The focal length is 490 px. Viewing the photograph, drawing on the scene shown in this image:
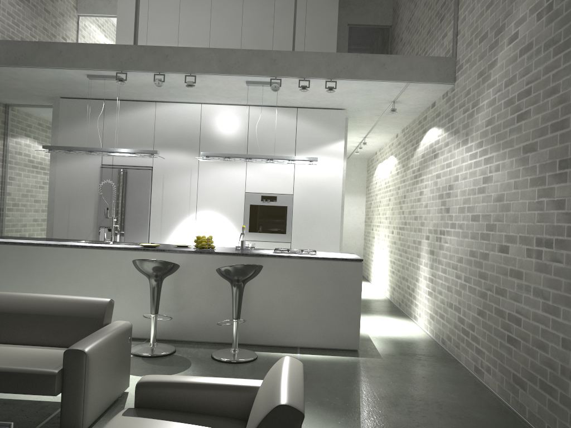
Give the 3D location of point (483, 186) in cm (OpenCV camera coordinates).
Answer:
(184, -25, 460)

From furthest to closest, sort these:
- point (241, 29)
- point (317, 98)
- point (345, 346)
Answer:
point (241, 29) > point (317, 98) > point (345, 346)

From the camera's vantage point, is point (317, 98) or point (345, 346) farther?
point (317, 98)

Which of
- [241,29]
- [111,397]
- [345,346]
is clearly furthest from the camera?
[241,29]

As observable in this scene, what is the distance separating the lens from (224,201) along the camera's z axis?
719 centimetres

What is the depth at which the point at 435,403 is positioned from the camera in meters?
3.82

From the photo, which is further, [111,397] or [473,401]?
[473,401]

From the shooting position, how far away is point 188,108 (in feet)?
23.7

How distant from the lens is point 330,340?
17.2ft

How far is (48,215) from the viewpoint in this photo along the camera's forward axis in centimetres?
727

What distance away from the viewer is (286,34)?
9.32 m

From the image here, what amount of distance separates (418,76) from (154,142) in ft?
12.5

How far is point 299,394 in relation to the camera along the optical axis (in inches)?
75.5

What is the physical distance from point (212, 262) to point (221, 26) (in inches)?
228

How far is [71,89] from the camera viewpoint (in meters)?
6.78

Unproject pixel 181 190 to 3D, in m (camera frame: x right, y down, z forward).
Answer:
(-1.52, -0.35, 7.21)

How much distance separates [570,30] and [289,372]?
2.83 meters

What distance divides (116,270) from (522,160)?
407cm

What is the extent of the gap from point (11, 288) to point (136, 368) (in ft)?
6.61

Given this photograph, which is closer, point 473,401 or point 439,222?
point 473,401

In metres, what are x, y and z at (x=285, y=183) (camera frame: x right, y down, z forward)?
(0.00, -0.45, 7.17)

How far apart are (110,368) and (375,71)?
418 cm

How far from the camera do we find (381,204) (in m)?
10.4
